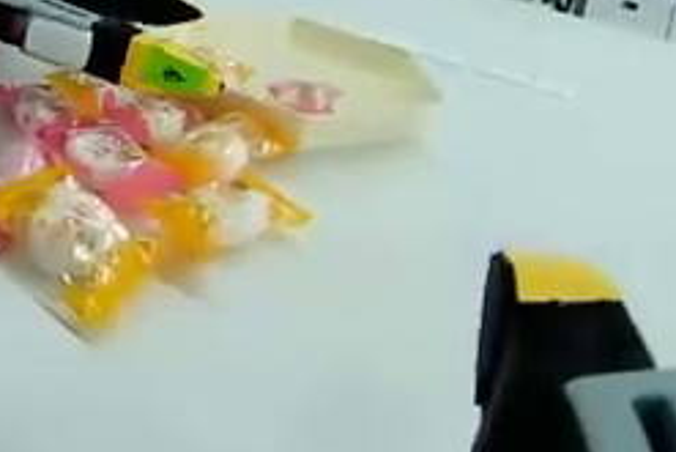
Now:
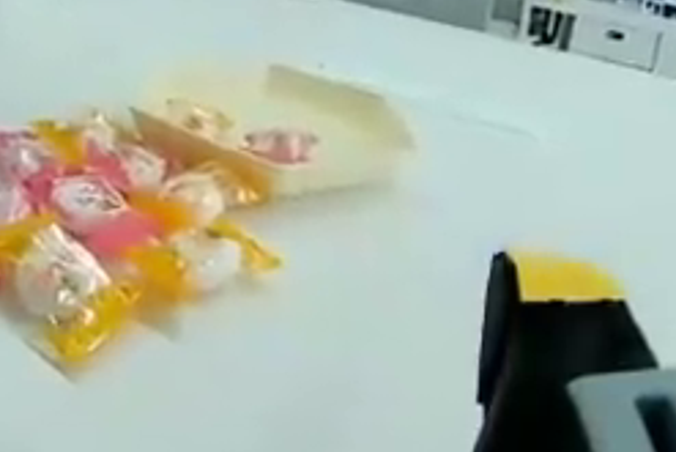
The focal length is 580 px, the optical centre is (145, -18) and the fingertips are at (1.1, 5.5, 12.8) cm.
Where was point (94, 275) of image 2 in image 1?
[111, 230]
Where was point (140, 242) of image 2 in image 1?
[161, 195]
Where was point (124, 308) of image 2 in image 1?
[143, 264]
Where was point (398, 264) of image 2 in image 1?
[427, 220]
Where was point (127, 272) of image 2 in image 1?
[146, 227]
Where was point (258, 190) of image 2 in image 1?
[283, 142]
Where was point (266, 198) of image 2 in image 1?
[291, 150]
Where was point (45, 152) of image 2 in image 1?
[59, 102]
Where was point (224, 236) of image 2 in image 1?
[250, 188]
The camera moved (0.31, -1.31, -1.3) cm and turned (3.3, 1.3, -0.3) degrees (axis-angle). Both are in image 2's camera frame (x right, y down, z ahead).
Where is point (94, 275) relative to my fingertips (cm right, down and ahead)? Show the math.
In image 1: (111, 230)
Lens distortion: too large to triangulate
Depth by eye ≈ 21.1 cm
Right of the camera ≈ -2.1 cm
Down from the camera ≈ 11.7 cm
From the fingertips = (right, down, depth) - fingertips = (-2.1, 11.7, 21.1) - (1.1, 5.5, 12.8) = (-3.2, 6.2, 8.3) cm
Would the fingertips close on that exact spot? no
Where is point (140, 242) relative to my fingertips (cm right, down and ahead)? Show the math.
In image 1: (161, 195)
Lens distortion: too large to triangulate
Depth by eye ≈ 24.5 cm
Right of the camera ≈ -0.2 cm
Down from the camera ≈ 11.8 cm
From the fingertips = (right, down, depth) - fingertips = (-0.2, 11.8, 24.5) - (1.1, 5.5, 12.8) = (-1.3, 6.3, 11.7) cm
Would the fingertips close on that exact spot? no
